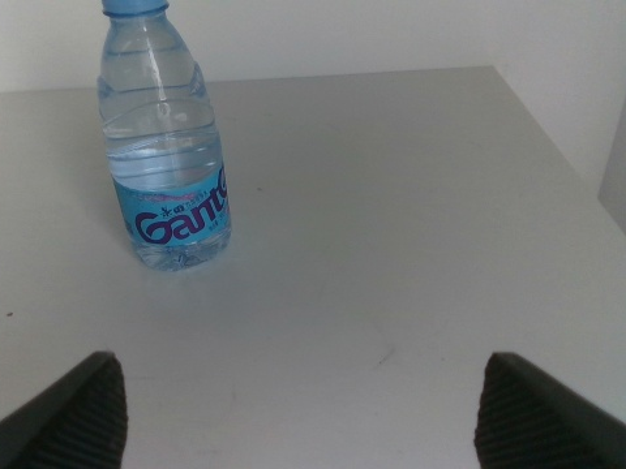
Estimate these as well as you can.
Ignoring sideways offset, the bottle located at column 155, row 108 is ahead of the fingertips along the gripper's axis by 21.6 cm.
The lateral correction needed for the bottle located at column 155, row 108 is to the left.
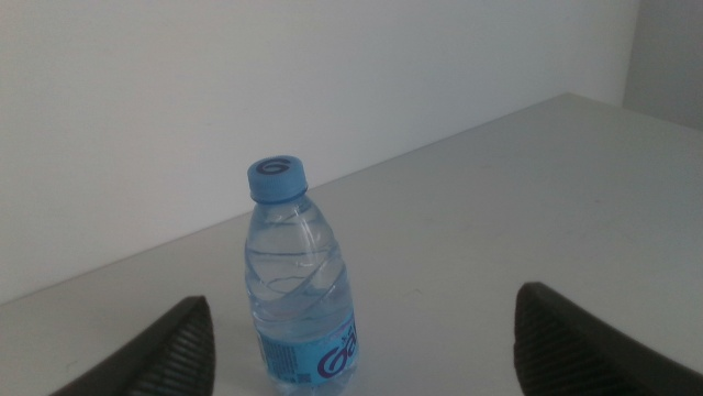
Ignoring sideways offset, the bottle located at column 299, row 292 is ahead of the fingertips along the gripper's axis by 15.6 cm.
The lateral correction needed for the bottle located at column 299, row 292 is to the left.
